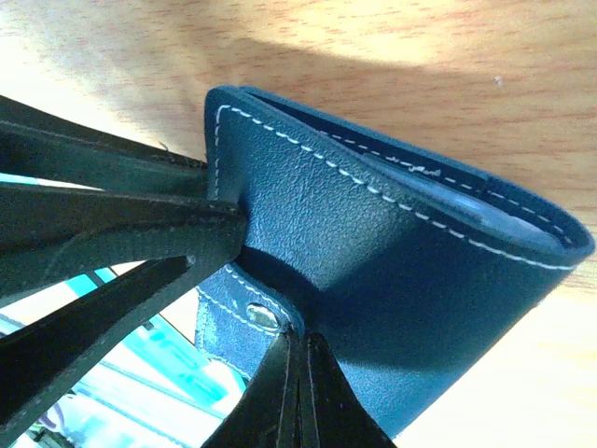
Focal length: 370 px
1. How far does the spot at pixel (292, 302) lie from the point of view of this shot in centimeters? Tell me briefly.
I'd estimate 9.3cm.
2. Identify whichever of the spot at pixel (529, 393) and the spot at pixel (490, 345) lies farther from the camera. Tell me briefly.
The spot at pixel (529, 393) sits farther back.
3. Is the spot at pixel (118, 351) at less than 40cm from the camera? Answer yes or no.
yes
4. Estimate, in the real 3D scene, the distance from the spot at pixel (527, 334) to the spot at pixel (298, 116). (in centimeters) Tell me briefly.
They're about 7.6cm apart.
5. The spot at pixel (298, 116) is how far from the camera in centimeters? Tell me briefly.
The depth is 7.7cm.
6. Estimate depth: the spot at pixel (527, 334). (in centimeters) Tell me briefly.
8.9cm, roughly.
